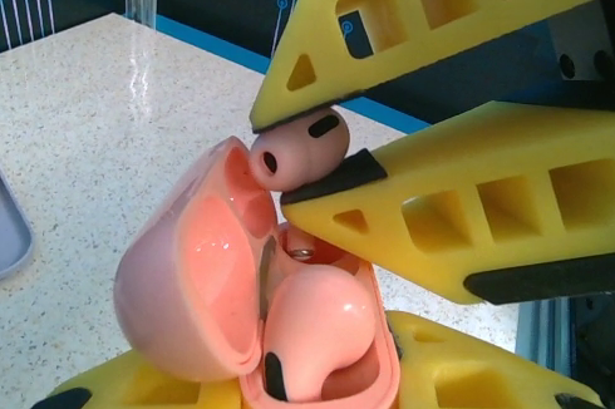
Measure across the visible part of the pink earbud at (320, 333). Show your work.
Physical size ≈ 1.5 cm
Endpoints: (264, 333), (374, 333)
Apparent size = 374 - 264 = 110 px
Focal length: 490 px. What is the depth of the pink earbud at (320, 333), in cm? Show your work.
Distance from the camera = focal length · physical size / apparent size = 490 · 1.5 / 110 = 6.7 cm
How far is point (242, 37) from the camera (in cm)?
81.6
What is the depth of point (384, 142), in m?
0.668
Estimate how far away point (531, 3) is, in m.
0.067
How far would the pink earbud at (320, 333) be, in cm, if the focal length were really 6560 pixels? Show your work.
Distance from the camera = focal length · physical size / apparent size = 6560 · 1.5 / 110 = 89.5 cm
